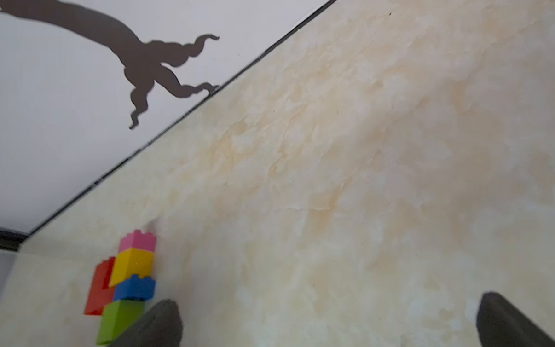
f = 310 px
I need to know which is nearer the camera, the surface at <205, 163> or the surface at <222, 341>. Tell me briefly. The surface at <222, 341>, by the look of it.
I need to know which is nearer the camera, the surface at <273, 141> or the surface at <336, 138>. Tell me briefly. The surface at <336, 138>, by the look of it.
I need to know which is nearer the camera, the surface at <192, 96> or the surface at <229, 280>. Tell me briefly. The surface at <229, 280>, by the look of it.
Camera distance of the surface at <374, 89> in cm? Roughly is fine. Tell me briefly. About 31 cm.
